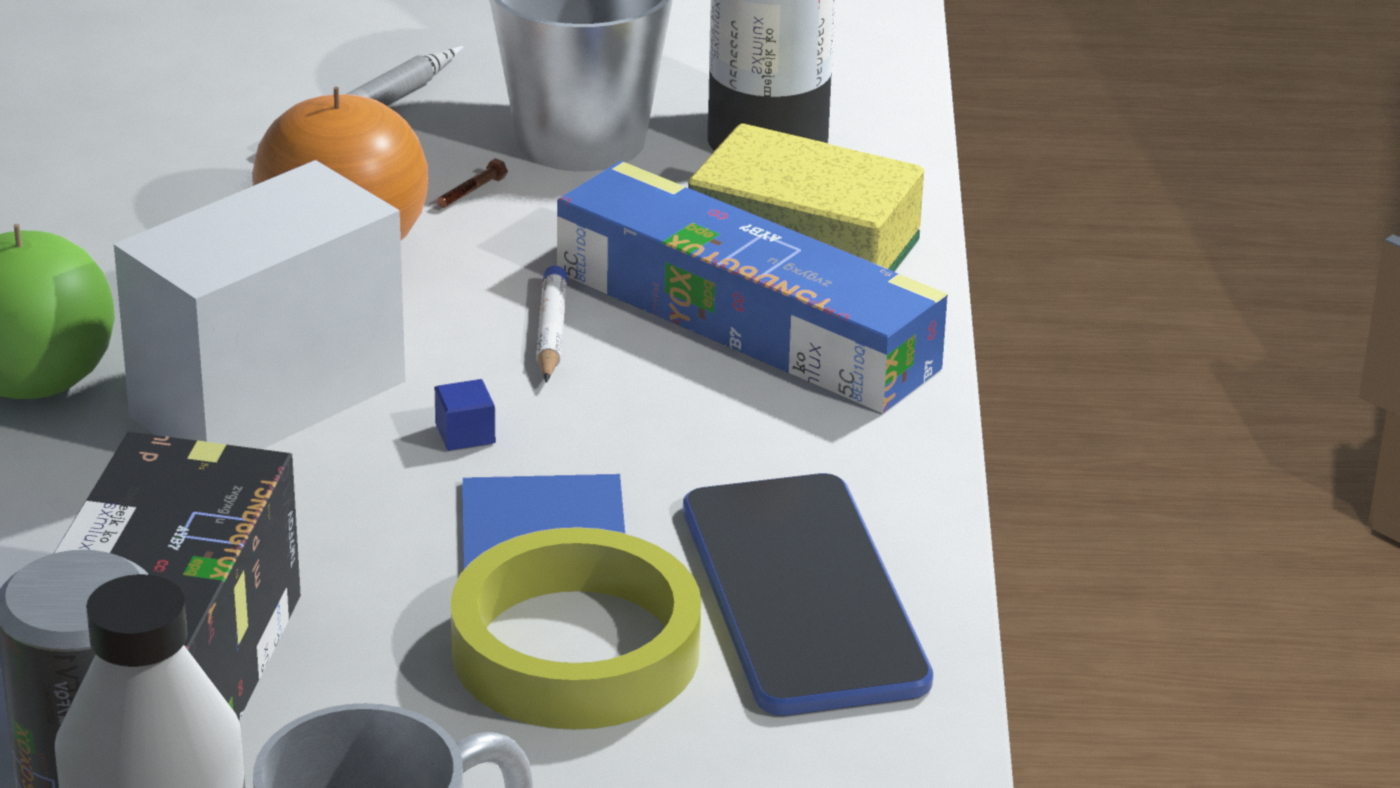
the cube @ x=465, y=414 depth (from camera) ... 1.4 m.
the box @ x=753, y=285 z-depth ... 1.4 m.
the sponge @ x=819, y=191 distance from viewpoint ... 1.5 m.
the spot at x=1298, y=417 camera range ... 2.8 m.
depth reading for the pen @ x=551, y=320 ... 1.5 m.
the spot at x=776, y=758 camera range ... 1.2 m.
depth of the spot at x=403, y=694 ... 1.3 m.
